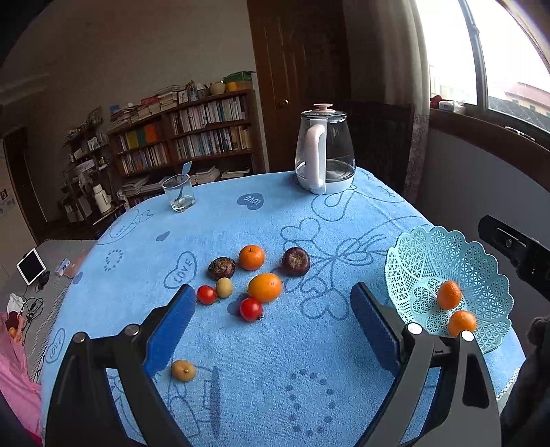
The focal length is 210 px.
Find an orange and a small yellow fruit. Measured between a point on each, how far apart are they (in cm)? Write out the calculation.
Orange: at (264, 287), depth ≈ 25.6 cm
Small yellow fruit: at (224, 286), depth ≈ 27.5 cm
Difference in the image plane ≈ 5.6 cm
Depth difference = 27.5 − 25.6 = 1.9 cm
Straight-line distance = √(difference in the image plane² + depth difference²) = √(5.6² + 1.9²) = 5.9 cm
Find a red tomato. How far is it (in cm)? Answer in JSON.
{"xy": [251, 309], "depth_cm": 23.8}
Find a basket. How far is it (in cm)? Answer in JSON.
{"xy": [422, 260], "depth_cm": 26.2}
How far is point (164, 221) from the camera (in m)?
0.461
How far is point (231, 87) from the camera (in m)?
1.416
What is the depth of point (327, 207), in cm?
42.9
